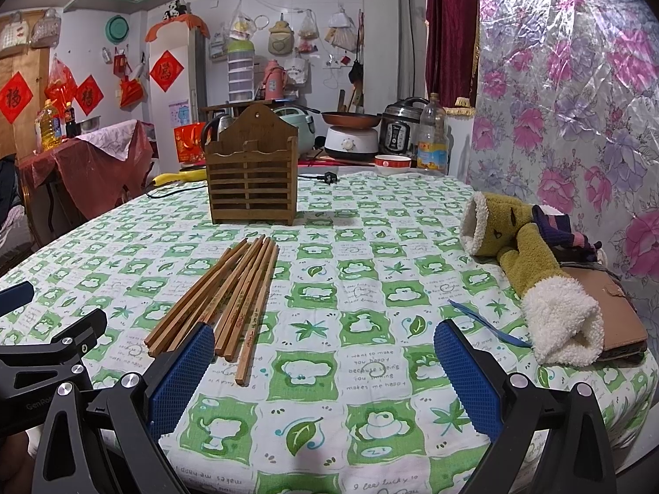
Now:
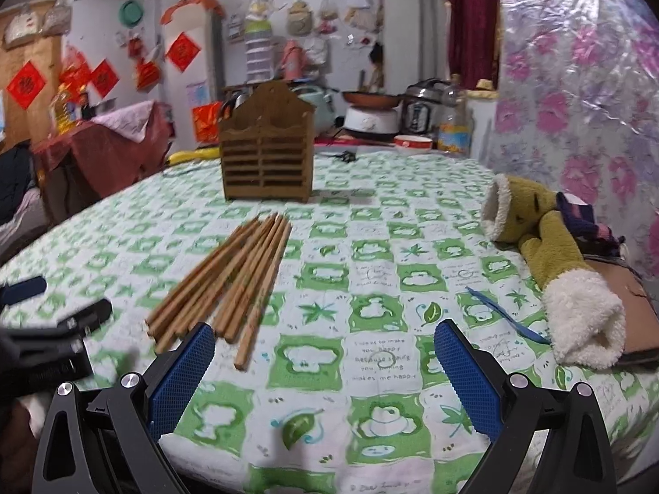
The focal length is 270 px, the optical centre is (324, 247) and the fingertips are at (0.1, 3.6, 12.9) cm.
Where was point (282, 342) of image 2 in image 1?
[278, 358]
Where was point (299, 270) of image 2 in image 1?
[289, 291]
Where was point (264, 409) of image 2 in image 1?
[267, 420]
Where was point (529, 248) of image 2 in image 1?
[507, 260]
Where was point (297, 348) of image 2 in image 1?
[293, 363]
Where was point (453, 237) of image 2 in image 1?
[434, 254]
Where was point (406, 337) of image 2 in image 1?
[394, 349]
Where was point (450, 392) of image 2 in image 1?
[439, 395]
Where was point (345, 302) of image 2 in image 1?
[335, 319]
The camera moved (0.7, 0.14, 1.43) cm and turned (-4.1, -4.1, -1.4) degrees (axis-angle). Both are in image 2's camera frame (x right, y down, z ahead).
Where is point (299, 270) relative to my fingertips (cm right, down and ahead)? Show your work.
Same point in image 1: (289, 291)
Lens distortion: small
With the camera's turn undone = (289, 291) rotated by (4.1, 4.1, 1.4) degrees = (308, 271)
Shift in x = 308 − 299 = 9 px, too small to triangulate
Depth by eye ≈ 25.2 cm
Right of the camera = (x − centre x) × depth ÷ focal length = (299 − 324) × 25.2 ÷ 270 = -2.3 cm
Down from the camera = (y − centre y) × depth ÷ focal length = (270 − 247) × 25.2 ÷ 270 = 2.1 cm
From the fingertips = (right, down, depth) − fingertips = (-2.3, 2.1, 25.2) − (0.1, 3.6, 12.9) = (-2.4, -1.5, 12.3) cm
Is that point where the fingertips would close? no
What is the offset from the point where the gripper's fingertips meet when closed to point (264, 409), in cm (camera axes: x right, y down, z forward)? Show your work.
Same point in image 1: (267, 420)
Lens distortion: too large to triangulate
Depth by eye ≈ 12.7 cm
Right of the camera ≈ -3.3 cm
Down from the camera ≈ 8.9 cm
From the fingertips = (right, down, depth) − fingertips = (-3.3, 8.9, 12.7) − (0.1, 3.6, 12.9) = (-3.4, 5.3, -0.2) cm
Is that point where the fingertips would close? no
